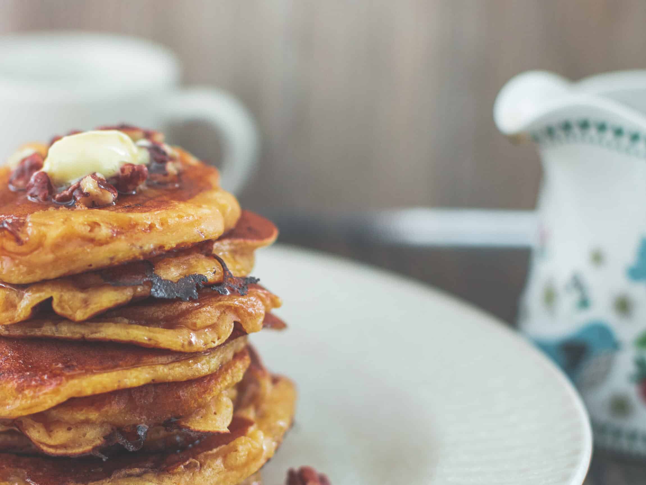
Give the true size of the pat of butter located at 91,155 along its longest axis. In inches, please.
1.0 in.
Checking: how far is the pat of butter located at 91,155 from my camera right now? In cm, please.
34.1 cm.
